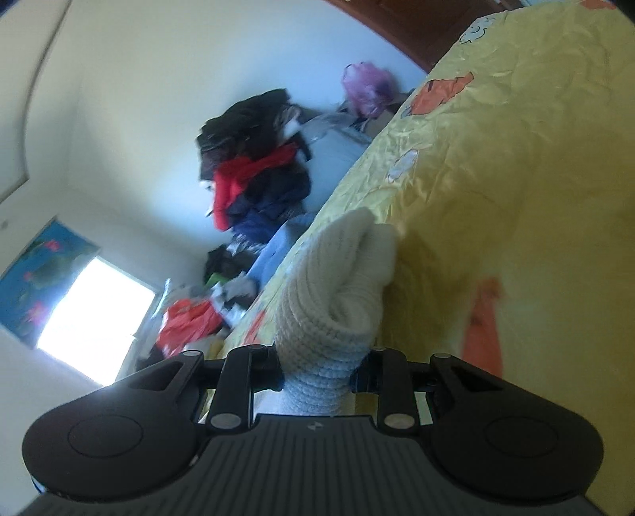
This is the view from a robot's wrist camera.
Q: How far away from the viewer does the point at (x=291, y=230) sit (cm)? Answer in JSON.
A: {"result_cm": 81}
Q: what depth is the yellow sheet @ (x=516, y=178) at
I need it in cm. Answer in JSON.
A: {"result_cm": 18}
Q: the camera and the point at (x=195, y=212) more than 500cm apart? Answer in JSON.
A: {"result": false}
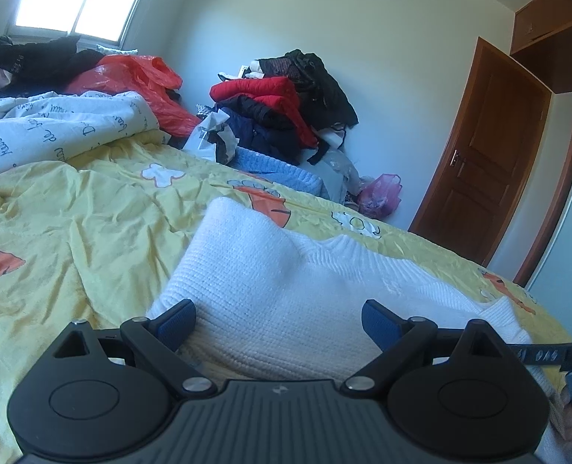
Q: How far away from the viewer does the pink bag @ (x=381, y=194) sit (cm)? Answer in JSON.
A: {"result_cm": 181}
Q: what depth is the white sweater @ (x=283, y=282) at
I need it in cm. Answer in JSON.
A: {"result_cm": 21}
Q: the camera and the white printed quilt @ (x=53, y=131) more than 10cm apart? Answer in JSON.
A: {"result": true}
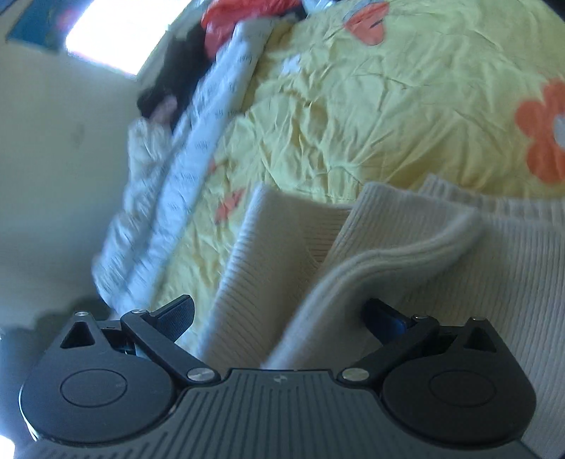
Q: How far away from the viewer does the white patterned quilt @ (x=184, y=169) sit (cm)? Answer in JSON.
A: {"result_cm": 51}
Q: what depth is the point at (x=129, y=245) at
I need it in cm. Answer in JSON.
A: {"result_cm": 57}
Q: the camera and the point at (x=393, y=87) more than 9.4cm apart? Answer in JSON.
A: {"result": true}
